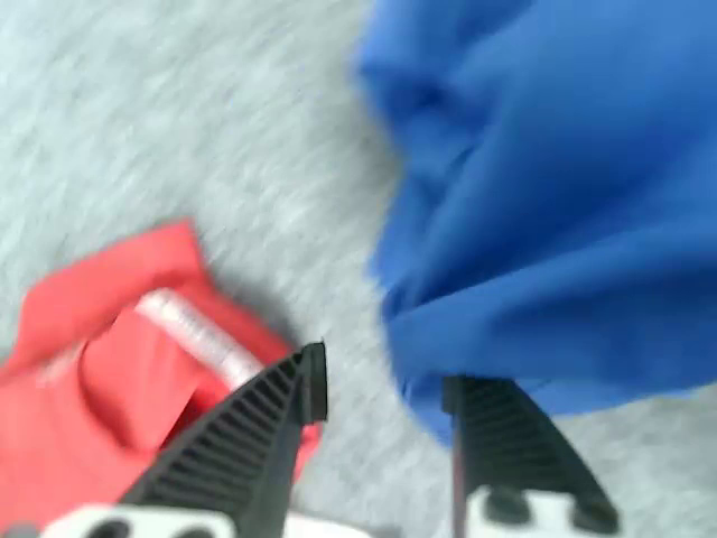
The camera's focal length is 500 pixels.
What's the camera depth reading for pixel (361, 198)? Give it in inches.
Measured from the camera, pixel (361, 198) is 7.8 inches away.

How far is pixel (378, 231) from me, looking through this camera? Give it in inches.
The z-distance from the camera to pixel (378, 231) is 7.8 inches.

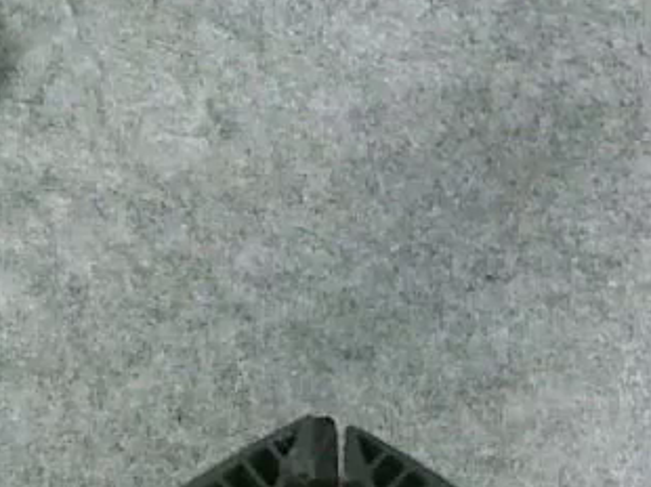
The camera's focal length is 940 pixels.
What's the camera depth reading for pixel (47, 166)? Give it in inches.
Measured from the camera, pixel (47, 166) is 11.8 inches away.

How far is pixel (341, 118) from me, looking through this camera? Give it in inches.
The z-distance from the camera to pixel (341, 118) is 12.5 inches.

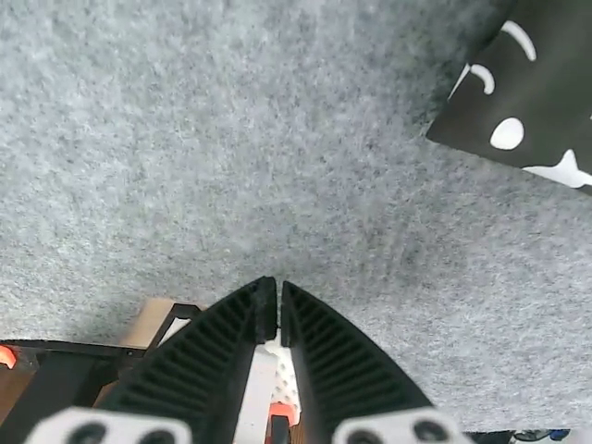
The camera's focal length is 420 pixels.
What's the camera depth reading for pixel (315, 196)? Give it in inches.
Measured from the camera, pixel (315, 196) is 7.2 inches away.

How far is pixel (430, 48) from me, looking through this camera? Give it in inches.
The z-distance from the camera to pixel (430, 48) is 5.5 inches.

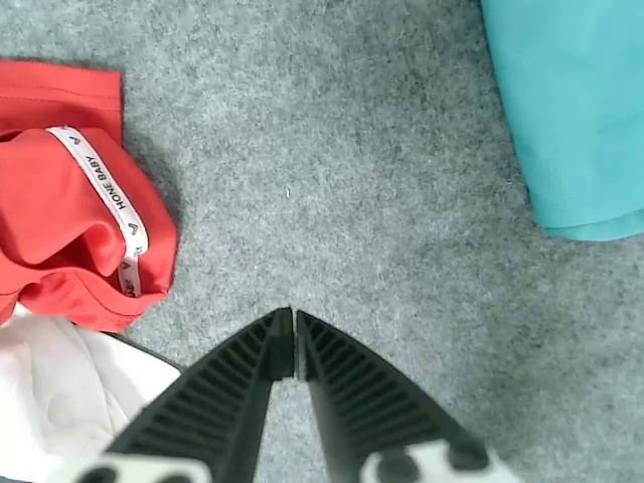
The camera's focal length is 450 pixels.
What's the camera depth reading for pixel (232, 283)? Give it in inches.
Measured from the camera, pixel (232, 283) is 9.4 inches away.

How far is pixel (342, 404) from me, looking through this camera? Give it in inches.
The z-distance from the camera to pixel (342, 404) is 3.6 inches.

